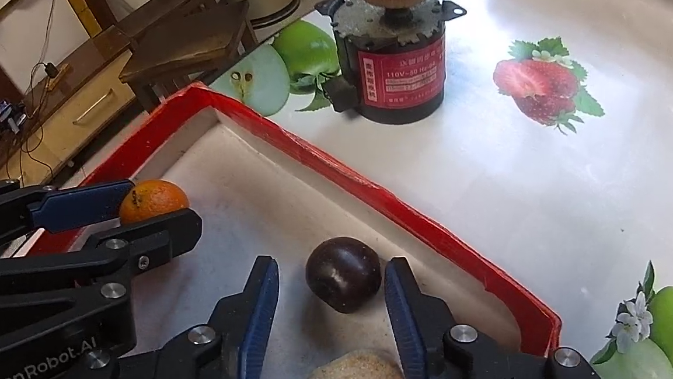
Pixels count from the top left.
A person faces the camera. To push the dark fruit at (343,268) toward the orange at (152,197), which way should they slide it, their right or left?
right

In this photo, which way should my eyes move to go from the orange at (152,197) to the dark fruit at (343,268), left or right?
right

